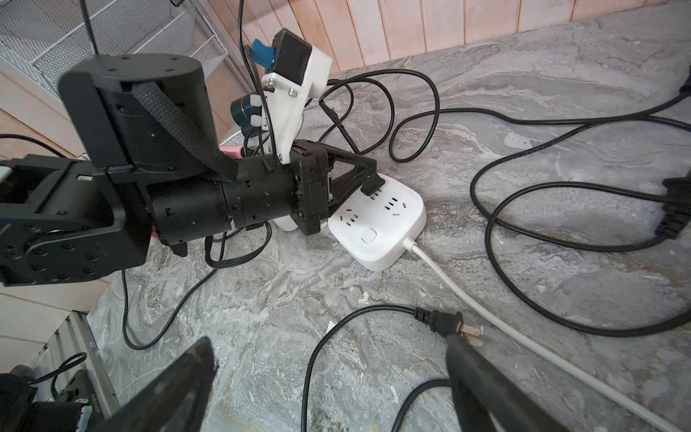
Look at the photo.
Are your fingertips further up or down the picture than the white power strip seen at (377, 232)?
Down.

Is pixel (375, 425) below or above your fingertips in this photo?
Below.

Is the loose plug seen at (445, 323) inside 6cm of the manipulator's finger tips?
No.

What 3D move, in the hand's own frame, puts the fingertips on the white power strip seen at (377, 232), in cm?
Right: 4.9cm / down: 5.0cm / forward: 17.0cm.

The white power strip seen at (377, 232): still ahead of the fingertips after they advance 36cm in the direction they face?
No.

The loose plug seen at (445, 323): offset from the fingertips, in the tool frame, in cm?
Right: 9.4cm / down: 8.1cm / forward: 8.1cm.

